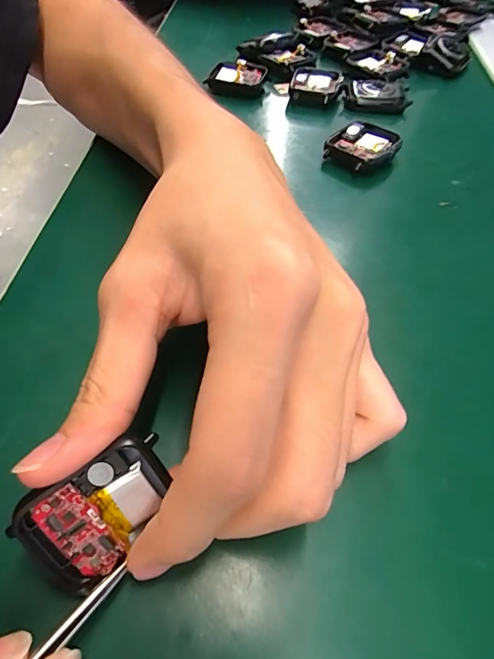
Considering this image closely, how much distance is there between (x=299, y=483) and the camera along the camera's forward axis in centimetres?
10.4

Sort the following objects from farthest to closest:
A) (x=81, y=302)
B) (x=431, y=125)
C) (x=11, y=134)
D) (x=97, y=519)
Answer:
(x=11, y=134) > (x=431, y=125) > (x=81, y=302) > (x=97, y=519)

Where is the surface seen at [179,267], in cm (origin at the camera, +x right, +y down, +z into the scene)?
(-2.2, -1.9, 12.6)

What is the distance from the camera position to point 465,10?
44.6 cm

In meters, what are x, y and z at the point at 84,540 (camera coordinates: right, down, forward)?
(-0.049, 0.063, 0.115)

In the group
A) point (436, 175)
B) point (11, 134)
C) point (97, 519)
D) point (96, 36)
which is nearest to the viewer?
point (97, 519)

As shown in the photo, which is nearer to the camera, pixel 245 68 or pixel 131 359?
pixel 131 359

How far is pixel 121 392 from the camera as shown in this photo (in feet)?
0.376

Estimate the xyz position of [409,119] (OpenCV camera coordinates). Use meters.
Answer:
(0.117, -0.154, 0.329)

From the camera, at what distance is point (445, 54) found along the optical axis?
0.368 meters

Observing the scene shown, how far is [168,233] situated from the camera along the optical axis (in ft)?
0.420

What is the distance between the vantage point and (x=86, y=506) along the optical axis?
114mm

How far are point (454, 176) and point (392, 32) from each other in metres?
0.207

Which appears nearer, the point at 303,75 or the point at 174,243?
the point at 174,243

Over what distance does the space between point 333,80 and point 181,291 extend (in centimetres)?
28.4

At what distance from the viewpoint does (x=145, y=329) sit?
12.3 cm

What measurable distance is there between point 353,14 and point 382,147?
216 millimetres

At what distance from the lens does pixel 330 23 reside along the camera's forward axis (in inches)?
16.09

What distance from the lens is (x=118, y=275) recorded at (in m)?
0.127

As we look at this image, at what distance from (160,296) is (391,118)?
28.1cm

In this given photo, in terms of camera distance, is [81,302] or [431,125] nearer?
[81,302]

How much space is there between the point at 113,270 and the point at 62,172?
1740 mm
